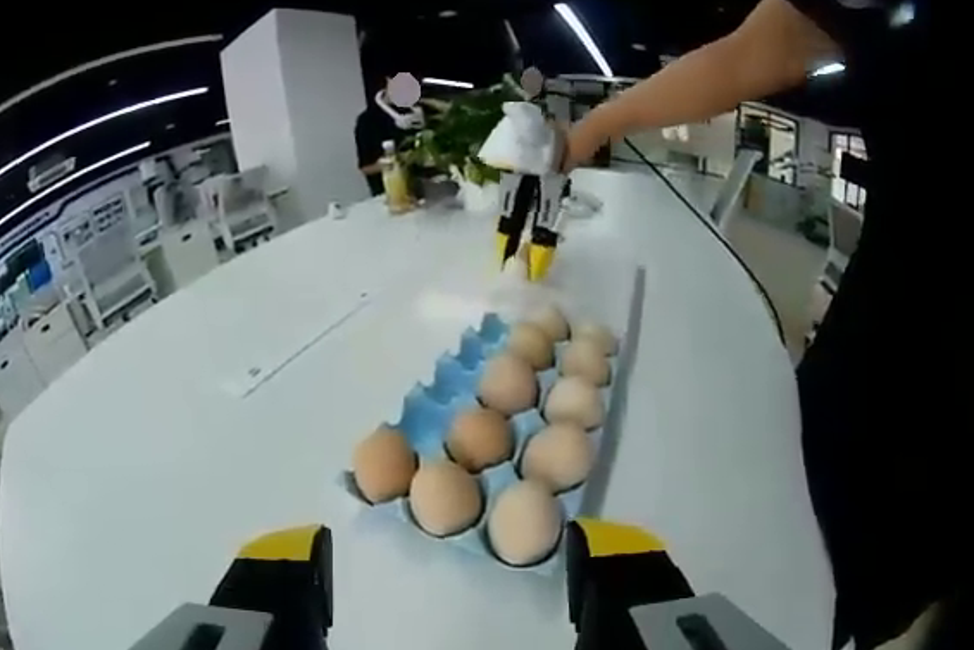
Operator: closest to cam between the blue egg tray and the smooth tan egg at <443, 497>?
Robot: The smooth tan egg is closest.
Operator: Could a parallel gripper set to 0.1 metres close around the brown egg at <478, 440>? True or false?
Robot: True
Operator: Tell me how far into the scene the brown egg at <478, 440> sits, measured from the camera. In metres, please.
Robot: It's about 0.216 metres away.
